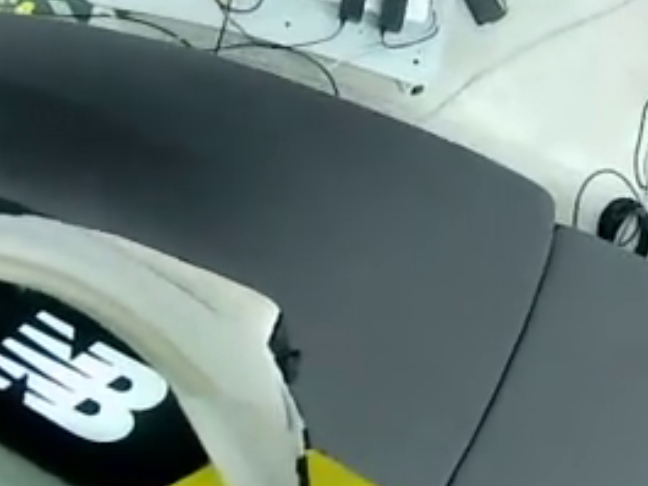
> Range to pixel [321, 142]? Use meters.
0.402 m.
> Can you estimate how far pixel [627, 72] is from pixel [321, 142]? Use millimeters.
1206 mm.
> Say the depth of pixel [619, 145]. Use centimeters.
120.5 cm.
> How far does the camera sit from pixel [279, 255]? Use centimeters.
41.2 cm.
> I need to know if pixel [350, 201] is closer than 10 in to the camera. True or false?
False.
